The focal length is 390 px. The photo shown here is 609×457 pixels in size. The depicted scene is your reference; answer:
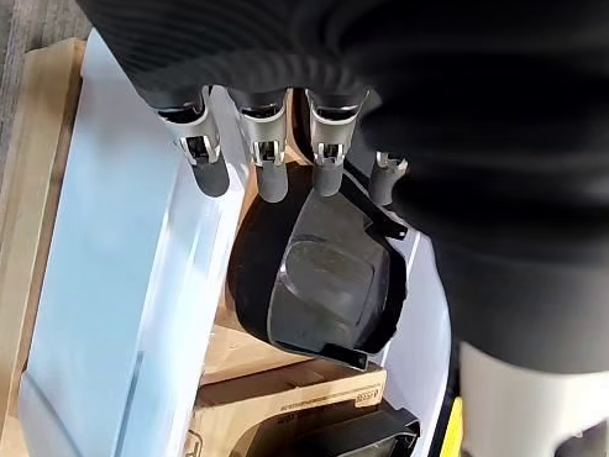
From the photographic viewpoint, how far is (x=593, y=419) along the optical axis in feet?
0.209

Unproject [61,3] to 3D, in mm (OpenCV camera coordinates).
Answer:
(-335, -308, 562)

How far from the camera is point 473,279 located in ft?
0.209

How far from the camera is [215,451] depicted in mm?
288

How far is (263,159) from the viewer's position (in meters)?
0.163

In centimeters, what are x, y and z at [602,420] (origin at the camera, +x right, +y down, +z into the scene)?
(5.1, 3.3, 6.4)

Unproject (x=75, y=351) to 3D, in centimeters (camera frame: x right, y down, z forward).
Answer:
(-17.7, 9.5, 28.6)

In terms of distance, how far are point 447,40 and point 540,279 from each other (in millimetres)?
35

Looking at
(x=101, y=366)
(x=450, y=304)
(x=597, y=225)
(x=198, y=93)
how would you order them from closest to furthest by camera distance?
(x=597, y=225)
(x=450, y=304)
(x=198, y=93)
(x=101, y=366)

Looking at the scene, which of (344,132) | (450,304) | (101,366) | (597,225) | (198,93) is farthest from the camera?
(101,366)

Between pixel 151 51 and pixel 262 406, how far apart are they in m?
0.312

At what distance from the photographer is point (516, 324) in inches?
2.42

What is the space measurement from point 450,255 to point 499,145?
20 millimetres

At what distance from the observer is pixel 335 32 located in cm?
6.3

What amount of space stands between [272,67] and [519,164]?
0.051 meters

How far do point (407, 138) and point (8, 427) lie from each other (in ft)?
1.719

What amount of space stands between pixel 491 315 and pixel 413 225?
20mm

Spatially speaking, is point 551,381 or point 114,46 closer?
point 551,381

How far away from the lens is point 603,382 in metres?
0.061

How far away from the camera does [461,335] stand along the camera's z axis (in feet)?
0.233

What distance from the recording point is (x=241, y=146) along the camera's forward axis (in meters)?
0.185

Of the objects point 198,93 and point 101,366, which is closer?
point 198,93

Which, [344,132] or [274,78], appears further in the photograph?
[344,132]
